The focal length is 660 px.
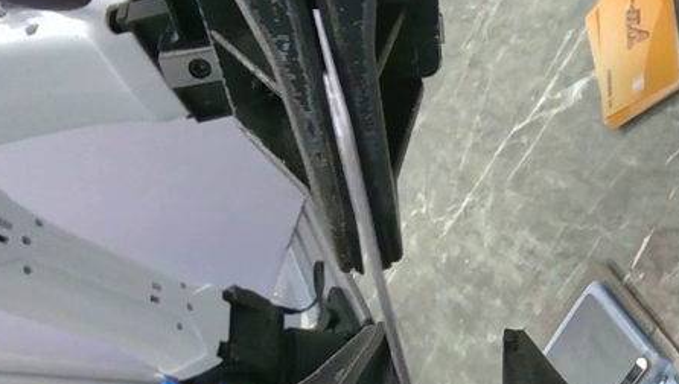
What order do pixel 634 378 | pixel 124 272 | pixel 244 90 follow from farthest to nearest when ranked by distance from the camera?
pixel 124 272 > pixel 634 378 > pixel 244 90

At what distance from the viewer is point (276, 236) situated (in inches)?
35.16

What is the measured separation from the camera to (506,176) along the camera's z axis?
1.497 ft

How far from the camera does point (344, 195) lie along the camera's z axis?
5.09 inches

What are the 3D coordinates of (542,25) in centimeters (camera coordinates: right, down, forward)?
(14.3, -11.8, 45.9)

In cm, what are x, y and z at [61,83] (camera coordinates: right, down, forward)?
(-11.3, -4.4, 30.8)

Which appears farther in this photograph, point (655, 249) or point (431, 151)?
point (431, 151)

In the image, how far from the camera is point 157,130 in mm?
803

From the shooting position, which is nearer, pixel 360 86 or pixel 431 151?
pixel 360 86

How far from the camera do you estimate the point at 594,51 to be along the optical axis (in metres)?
0.391

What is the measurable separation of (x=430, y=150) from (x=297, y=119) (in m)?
0.455

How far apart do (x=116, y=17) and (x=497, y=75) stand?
0.297 meters

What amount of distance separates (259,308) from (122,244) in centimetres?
32.5

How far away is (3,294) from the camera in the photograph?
17.27 inches

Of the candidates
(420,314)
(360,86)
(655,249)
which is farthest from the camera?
(420,314)

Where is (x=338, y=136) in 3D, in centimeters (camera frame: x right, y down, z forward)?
(0.0, -1.1, 13.2)

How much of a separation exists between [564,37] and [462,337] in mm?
219

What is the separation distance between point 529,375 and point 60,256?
40.9 centimetres

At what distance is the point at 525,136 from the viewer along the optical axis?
1.461 ft

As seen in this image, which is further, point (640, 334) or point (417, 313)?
point (417, 313)

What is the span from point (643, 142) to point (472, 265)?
0.169 metres

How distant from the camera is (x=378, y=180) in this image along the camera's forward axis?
13.0cm

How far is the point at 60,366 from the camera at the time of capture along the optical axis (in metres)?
0.889
